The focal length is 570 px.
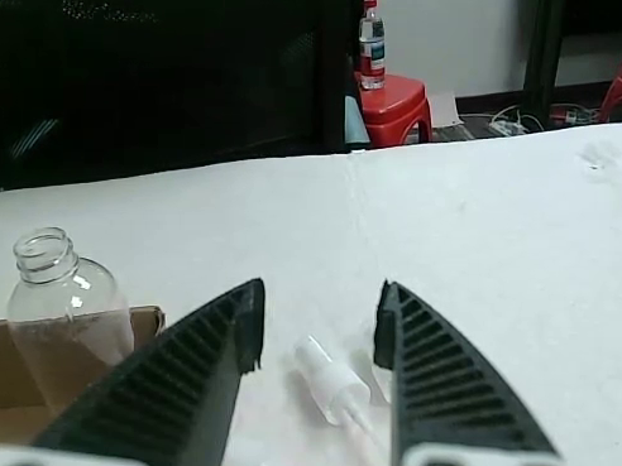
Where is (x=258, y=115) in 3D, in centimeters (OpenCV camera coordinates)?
(-5.5, -12.3, 59.0)

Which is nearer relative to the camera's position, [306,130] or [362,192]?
[362,192]

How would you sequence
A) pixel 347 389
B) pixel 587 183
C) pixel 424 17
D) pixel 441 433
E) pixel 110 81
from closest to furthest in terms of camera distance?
1. pixel 441 433
2. pixel 347 389
3. pixel 587 183
4. pixel 110 81
5. pixel 424 17

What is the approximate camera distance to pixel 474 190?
1.350ft

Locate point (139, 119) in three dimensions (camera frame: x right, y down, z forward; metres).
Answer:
(-0.177, -0.117, 0.579)

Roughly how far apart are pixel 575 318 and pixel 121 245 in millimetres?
280

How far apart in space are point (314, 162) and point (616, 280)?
229mm

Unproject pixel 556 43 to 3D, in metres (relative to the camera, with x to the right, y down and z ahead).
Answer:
(0.649, -0.503, 1.539)

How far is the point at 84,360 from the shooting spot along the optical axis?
20.8 cm

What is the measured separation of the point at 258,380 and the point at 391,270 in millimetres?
107

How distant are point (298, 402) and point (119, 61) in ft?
1.33

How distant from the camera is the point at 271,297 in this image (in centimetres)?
33.3

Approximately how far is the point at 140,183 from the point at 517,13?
58.25 inches

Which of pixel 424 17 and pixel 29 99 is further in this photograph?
pixel 424 17

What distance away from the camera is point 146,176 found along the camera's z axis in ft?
1.53

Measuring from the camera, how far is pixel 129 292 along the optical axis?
0.35m

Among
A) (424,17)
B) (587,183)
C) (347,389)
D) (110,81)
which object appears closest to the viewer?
(347,389)

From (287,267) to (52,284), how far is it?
0.17 meters

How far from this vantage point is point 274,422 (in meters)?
0.27

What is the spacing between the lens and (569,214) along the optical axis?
379 mm

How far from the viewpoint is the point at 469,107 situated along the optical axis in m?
1.76

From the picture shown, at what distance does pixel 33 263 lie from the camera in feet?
0.64

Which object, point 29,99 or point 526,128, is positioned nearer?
point 29,99
